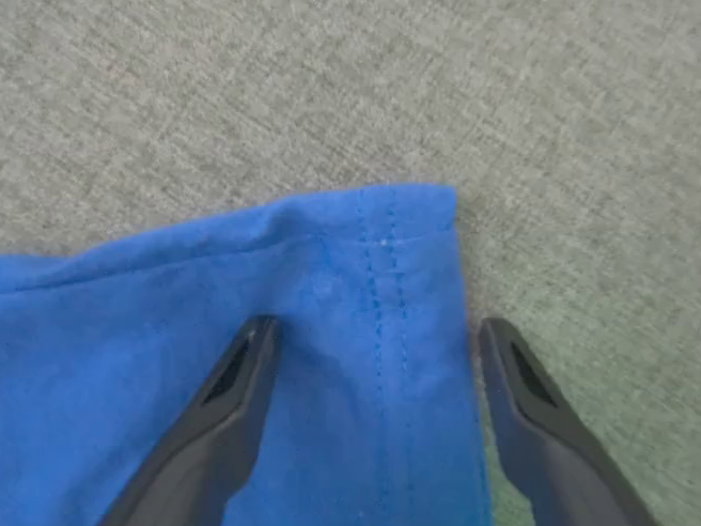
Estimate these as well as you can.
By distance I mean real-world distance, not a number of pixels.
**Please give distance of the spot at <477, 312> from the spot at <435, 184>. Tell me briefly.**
1.0 inches

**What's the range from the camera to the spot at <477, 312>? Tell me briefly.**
It's 4.0 inches away.

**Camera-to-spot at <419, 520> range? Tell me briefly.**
The depth is 3.9 inches.

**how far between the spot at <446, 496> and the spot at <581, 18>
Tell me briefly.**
I'd say 4.0 inches.

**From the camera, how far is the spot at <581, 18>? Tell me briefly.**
Its depth is about 4.2 inches.

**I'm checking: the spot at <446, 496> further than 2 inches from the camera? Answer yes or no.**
Yes.

